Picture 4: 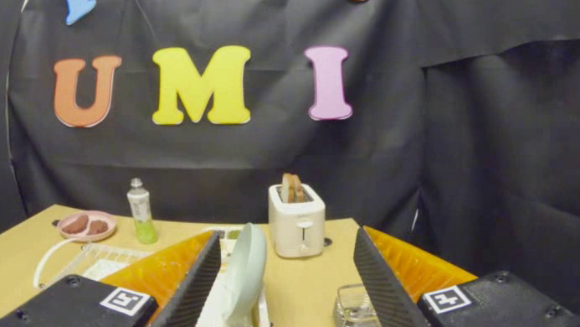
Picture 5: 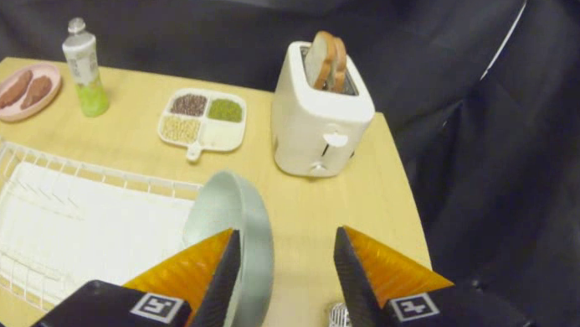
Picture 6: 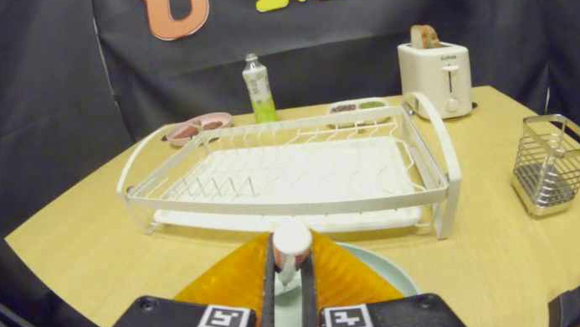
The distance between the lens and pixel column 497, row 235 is 21.5 cm.
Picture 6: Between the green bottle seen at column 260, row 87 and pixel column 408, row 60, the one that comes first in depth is pixel column 408, row 60.
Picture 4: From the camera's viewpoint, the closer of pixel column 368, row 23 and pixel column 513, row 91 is pixel column 513, row 91.
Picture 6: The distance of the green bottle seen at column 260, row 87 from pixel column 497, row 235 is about 58.4 cm.
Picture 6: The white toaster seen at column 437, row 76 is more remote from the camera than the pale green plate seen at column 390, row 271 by 24.9 cm.
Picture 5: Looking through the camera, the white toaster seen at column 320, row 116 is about 36.5 cm away.
